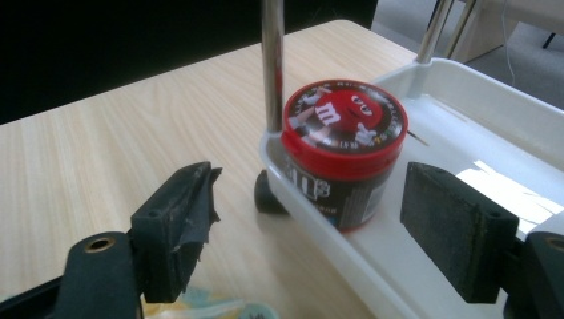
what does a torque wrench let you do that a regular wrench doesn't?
it lets you tighten a bolt to a specific torque so you don't over- or under-tighten it.
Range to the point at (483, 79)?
23.2cm
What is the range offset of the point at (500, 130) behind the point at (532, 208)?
4.3cm
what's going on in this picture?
a gripper is reaching toward a round red-lidded m&m's container sitting in a white tray with metal posts, by a light wood surface.
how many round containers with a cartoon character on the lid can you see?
just one
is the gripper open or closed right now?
it's open.
